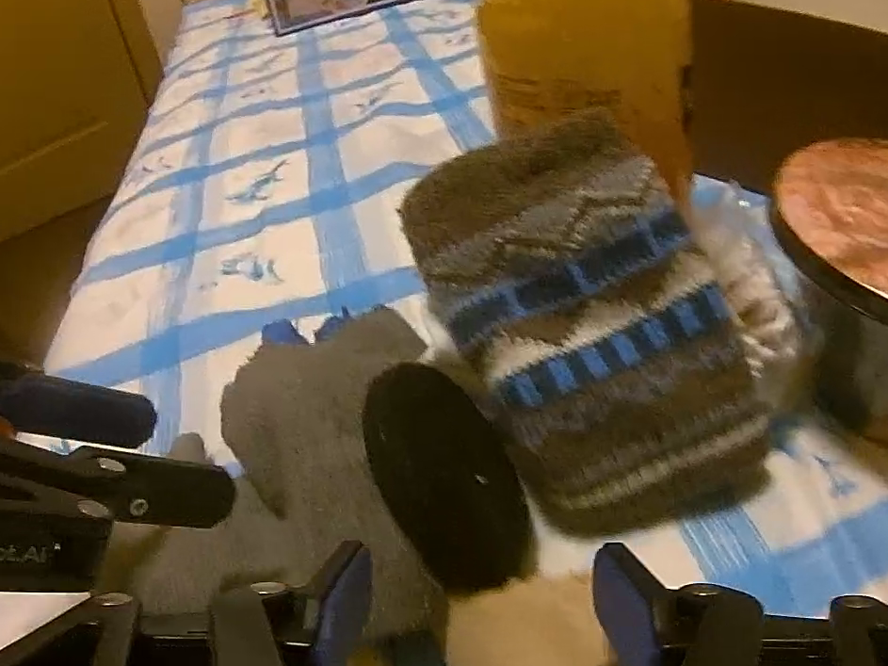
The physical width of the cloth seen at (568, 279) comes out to 3.4 in.
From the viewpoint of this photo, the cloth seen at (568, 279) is 8.9 in away.
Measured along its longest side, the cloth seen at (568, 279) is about 5.5 in.
